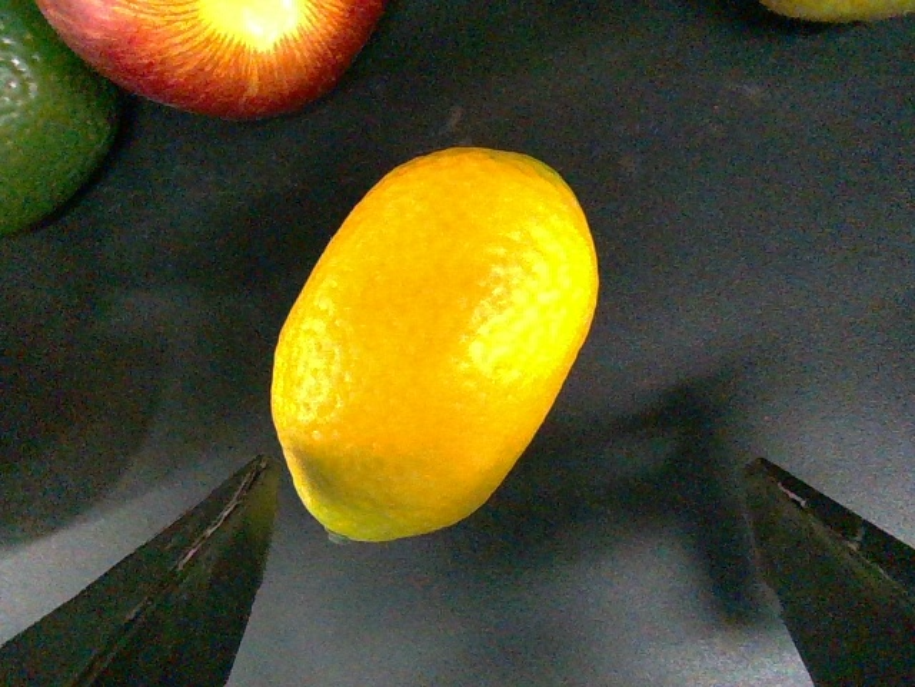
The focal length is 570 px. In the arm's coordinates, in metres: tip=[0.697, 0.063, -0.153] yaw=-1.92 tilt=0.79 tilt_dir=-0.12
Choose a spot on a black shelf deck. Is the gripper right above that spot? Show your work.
Black shelf deck: at (686, 215)
Going straight down, the gripper lands at: (502, 478)
Gap right in the image: about 0.040 m
Gap up in the image: about 0.062 m
Image right, in the arm's axes = (cos(yaw), sin(yaw)) = (cos(-1.92), sin(-1.92)) = (-0.342, -0.940)
Image up, in the arm's axes = (-sin(yaw), cos(yaw)) = (0.940, -0.342)
Move = gap right * image right + gap up * image up = 0.040 * (-0.342, -0.940) + 0.062 * (0.940, -0.342) = (0.045, -0.059) m
New position = tip + move = (0.697, 0.063) + (0.045, -0.059) = (0.742, 0.004) m
Distance to move = sqrt(0.045^2 + (-0.059)^2) = 0.074 m
Lined up (within 0.02 m)? 0.074 >= 0.02, so no
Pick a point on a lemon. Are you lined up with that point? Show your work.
Lemon: at (436, 345)
Going straight down, the gripper lands at: (502, 478)
Gap right in the image: about -0.007 m
Gap up in the image: about 0.020 m
Image right, in the arm's axes = (cos(yaw), sin(yaw)) = (cos(-1.92), sin(-1.92)) = (-0.342, -0.940)
Image up, in the arm's axes = (-sin(yaw), cos(yaw)) = (0.940, -0.342)
Move = gap right * image right + gap up * image up = -0.007 * (-0.342, -0.940) + 0.020 * (0.940, -0.342) = (0.021, 0.000) m
New position = tip + move = (0.697, 0.063) + (0.021, 0.000) = (0.718, 0.063) m
Distance to move = sqrt(0.021^2 + 0.000^2) = 0.021 m
Lined up (within 0.02 m)? 0.021 >= 0.02, so no
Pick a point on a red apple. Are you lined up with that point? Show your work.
Red apple: at (216, 49)
Going straight down, the gripper lands at: (502, 478)
Gap right in the image: about -0.050 m
Gap up in the image: about 0.078 m
Image right, in the arm's axes = (cos(yaw), sin(yaw)) = (cos(-1.92), sin(-1.92)) = (-0.342, -0.940)
Image up, in the arm's axes = (-sin(yaw), cos(yaw)) = (0.940, -0.342)
Move = gap right * image right + gap up * image up = -0.050 * (-0.342, -0.940) + 0.078 * (0.940, -0.342) = (0.090, 0.020) m
New position = tip + move = (0.697, 0.063) + (0.090, 0.020) = (0.787, 0.083) m
Distance to move = sqrt(0.090^2 + 0.020^2) = 0.092 m
Lined up (within 0.02 m)? 0.092 >= 0.02, so no
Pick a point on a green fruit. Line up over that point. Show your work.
Green fruit: at (43, 129)
Going straight down, the gripper lands at: (502, 478)
Gap right in the image: about -0.100 m
Gap up in the image: about 0.074 m
Image right, in the arm's axes = (cos(yaw), sin(yaw)) = (cos(-1.92), sin(-1.92)) = (-0.342, -0.940)
Image up, in the arm's axes = (-sin(yaw), cos(yaw)) = (0.940, -0.342)
Move = gap right * image right + gap up * image up = -0.100 * (-0.342, -0.940) + 0.074 * (0.940, -0.342) = (0.104, 0.069) m
New position = tip + move = (0.697, 0.063) + (0.104, 0.069) = (0.801, 0.132) m
Distance to move = sqrt(0.104^2 + 0.069^2) = 0.125 m
Lined up already (within 0.02 m)? 0.125 >= 0.02, so no
